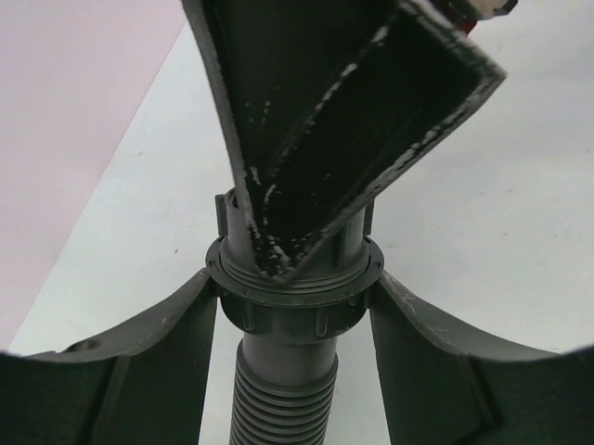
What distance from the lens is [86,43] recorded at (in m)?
0.52

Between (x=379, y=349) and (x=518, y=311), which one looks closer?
(x=379, y=349)

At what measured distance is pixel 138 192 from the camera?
20.16 inches

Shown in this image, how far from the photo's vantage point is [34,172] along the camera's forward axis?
49.1 cm

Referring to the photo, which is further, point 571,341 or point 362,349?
point 362,349

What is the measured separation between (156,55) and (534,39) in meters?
0.56

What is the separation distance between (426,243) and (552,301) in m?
0.10

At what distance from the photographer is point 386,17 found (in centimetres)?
7.5

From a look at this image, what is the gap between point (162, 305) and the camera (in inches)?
4.04

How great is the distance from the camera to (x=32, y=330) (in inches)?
18.87

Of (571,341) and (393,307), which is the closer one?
(393,307)

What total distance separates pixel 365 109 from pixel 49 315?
21.46 inches

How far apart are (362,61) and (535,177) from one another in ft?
0.92

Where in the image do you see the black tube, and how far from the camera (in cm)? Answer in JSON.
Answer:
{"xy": [283, 389], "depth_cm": 14.7}

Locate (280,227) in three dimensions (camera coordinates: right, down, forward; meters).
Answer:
(-0.006, 0.001, 0.117)

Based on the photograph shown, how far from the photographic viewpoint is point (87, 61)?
1.734ft

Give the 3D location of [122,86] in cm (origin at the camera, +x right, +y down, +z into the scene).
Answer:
(-28.6, -22.4, 58.1)

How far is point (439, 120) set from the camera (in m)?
0.08
